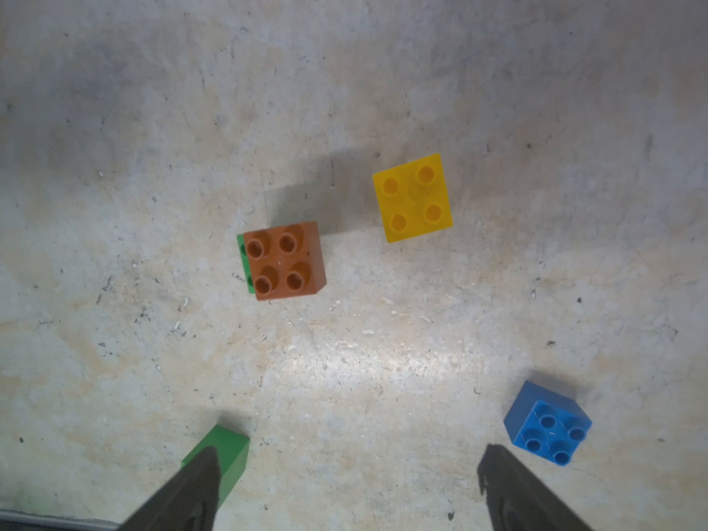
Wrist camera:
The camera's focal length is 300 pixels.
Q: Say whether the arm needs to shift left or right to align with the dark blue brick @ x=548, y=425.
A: For the dark blue brick @ x=548, y=425, it's right.
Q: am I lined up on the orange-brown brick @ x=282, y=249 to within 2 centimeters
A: no
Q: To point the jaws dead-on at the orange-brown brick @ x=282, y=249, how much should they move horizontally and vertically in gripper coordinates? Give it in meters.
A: It's 0.034 meters left and 0.040 meters up in the gripper's frame.
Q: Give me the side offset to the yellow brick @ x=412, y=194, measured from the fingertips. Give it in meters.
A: 0.025 meters right or so.
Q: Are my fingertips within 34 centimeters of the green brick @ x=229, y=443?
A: yes
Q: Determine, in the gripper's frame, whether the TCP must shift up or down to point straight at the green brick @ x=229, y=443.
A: To aim directly at the green brick @ x=229, y=443, the end effector must shift, in its own frame, down.
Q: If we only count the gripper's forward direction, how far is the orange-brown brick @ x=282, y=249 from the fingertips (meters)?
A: About 0.064 meters.
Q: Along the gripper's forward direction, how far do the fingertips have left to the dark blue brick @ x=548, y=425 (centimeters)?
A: 5.5 centimeters forward.
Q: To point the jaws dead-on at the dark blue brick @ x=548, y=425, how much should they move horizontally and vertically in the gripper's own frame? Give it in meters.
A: The sideways and vertical offset from the gripper's axis to the dark blue brick @ x=548, y=425 is 0.107 meters right and 0.054 meters down.
